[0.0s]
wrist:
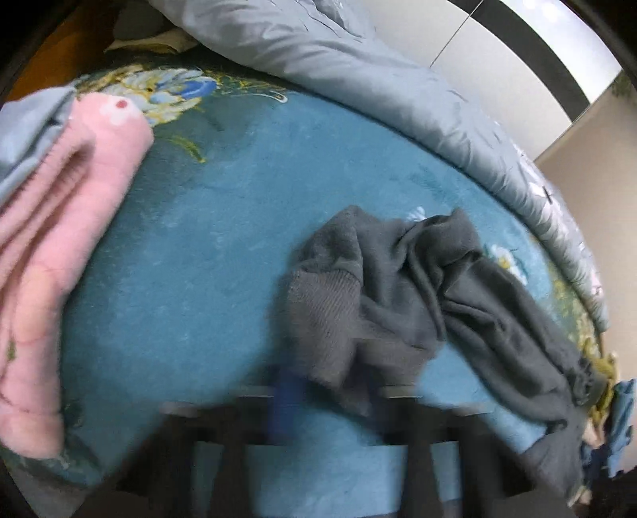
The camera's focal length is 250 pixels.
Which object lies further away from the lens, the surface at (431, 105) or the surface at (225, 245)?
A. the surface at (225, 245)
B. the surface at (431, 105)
B
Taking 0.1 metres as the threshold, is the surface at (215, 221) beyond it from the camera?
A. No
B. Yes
B
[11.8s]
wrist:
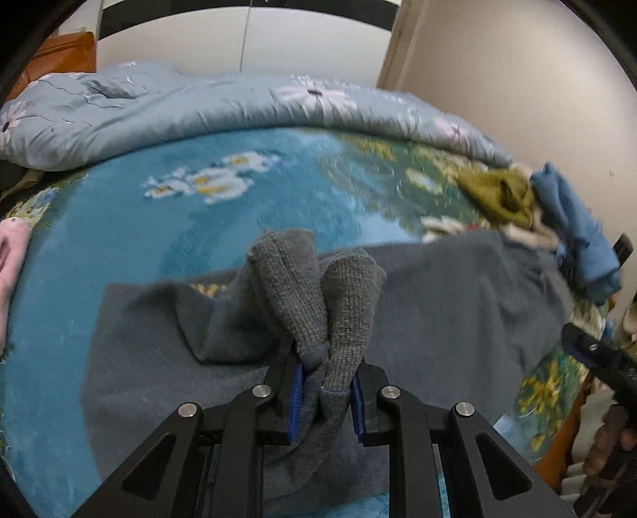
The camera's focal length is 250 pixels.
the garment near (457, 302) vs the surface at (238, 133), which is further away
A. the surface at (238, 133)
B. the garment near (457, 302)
A
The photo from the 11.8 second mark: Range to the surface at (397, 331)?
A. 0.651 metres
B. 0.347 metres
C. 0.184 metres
C
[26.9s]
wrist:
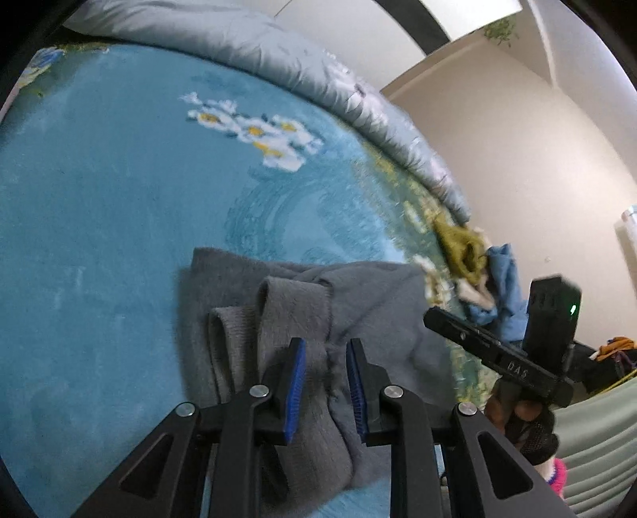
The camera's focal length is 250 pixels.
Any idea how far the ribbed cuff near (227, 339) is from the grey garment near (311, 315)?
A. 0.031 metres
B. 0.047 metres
B
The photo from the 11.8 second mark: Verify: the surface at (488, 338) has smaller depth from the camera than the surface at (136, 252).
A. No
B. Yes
B
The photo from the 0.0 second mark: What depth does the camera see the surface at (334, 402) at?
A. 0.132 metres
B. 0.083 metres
A
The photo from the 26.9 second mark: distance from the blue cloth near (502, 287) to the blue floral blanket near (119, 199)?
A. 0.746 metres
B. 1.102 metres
A
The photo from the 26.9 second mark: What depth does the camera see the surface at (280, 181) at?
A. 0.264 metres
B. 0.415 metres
A
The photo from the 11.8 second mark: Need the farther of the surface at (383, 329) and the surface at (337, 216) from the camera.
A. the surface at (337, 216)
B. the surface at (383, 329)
A
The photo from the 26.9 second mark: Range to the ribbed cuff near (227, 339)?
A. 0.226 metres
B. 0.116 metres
B
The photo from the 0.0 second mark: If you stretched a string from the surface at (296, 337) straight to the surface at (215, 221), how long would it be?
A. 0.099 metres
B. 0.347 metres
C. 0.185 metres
A
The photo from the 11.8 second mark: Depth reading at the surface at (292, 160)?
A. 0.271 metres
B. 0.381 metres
B
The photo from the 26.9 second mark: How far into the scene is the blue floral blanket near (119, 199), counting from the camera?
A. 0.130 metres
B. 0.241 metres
A
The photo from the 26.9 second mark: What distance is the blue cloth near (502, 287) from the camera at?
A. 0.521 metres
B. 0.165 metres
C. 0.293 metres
A
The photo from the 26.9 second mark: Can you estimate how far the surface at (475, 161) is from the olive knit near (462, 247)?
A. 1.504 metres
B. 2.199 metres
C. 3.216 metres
B
